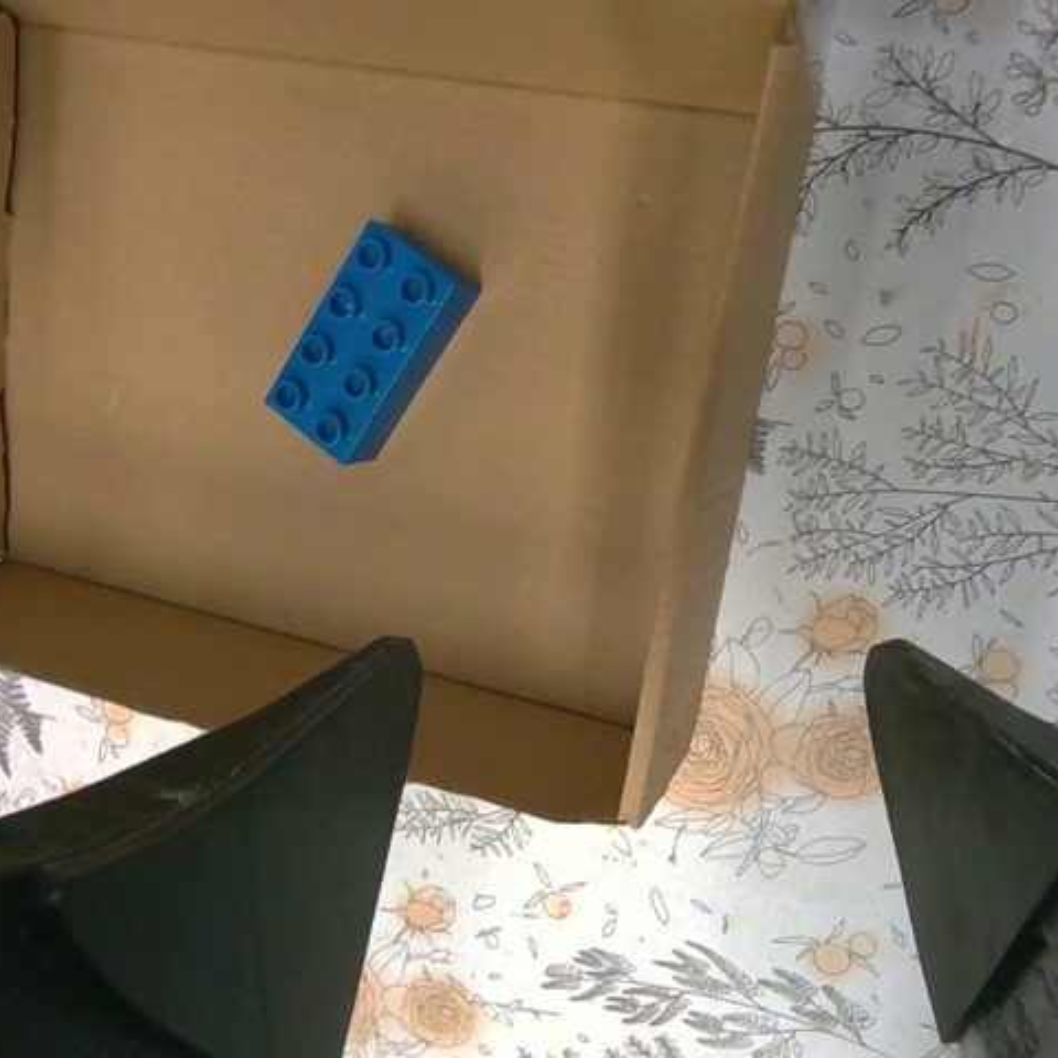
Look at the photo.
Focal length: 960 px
Input: From the camera's view, to reach the small blue brick located at column 386, row 318, which way must the box located at column 109, row 166 travel horizontally?
Output: right
Input: Would the small blue brick located at column 386, row 318 be narrow enough to fit between fingers spread 2 centimetres apart?
Output: no
